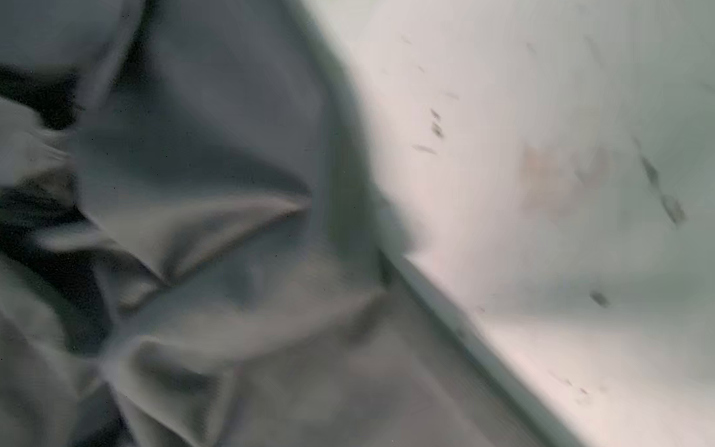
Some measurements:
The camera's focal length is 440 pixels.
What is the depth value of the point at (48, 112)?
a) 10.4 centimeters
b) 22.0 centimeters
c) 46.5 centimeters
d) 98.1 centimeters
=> b) 22.0 centimeters
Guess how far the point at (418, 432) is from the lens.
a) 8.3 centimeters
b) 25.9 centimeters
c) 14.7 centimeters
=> c) 14.7 centimeters
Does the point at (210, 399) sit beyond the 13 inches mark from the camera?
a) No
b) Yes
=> a) No
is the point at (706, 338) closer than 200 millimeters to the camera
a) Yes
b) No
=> a) Yes
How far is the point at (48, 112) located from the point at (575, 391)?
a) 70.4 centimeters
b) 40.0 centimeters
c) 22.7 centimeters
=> c) 22.7 centimeters
